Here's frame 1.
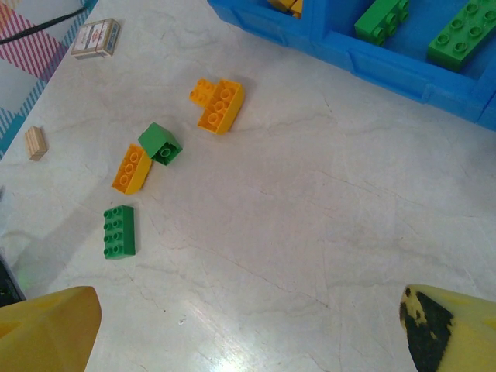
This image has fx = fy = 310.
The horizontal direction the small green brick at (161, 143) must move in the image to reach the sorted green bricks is right.
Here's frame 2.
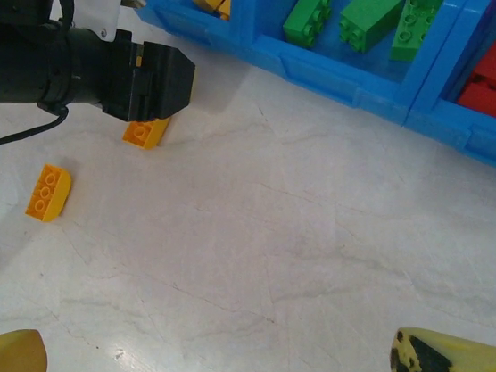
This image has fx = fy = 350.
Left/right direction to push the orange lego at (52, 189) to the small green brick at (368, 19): right.
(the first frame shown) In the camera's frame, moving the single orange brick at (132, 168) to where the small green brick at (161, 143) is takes 5 cm to the right, 3 cm up and 4 cm back.
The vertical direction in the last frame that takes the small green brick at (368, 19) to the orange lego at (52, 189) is down.
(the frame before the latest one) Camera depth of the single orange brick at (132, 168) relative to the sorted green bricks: farther.
